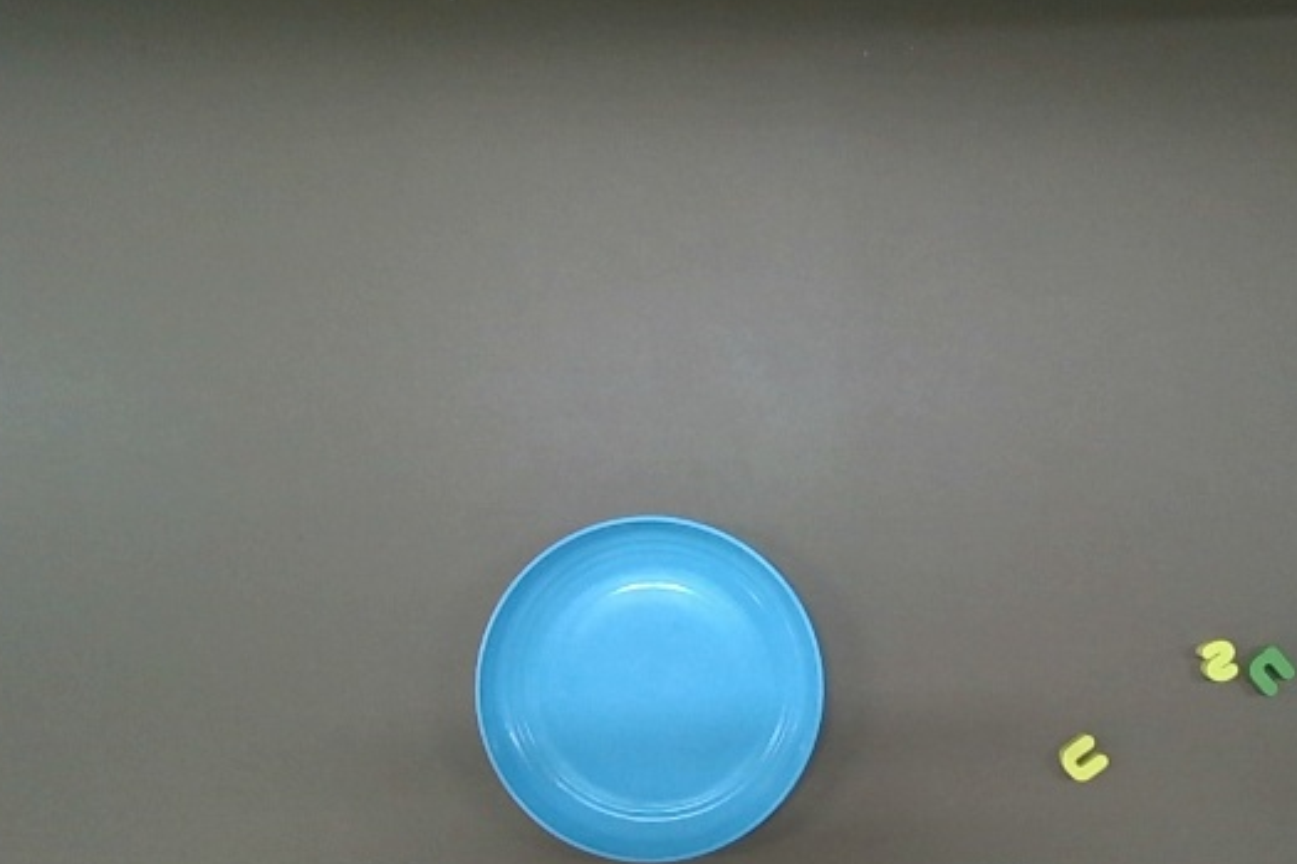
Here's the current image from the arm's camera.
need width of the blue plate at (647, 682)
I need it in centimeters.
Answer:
19.6 centimeters.
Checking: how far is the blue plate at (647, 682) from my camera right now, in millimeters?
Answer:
561 millimeters.
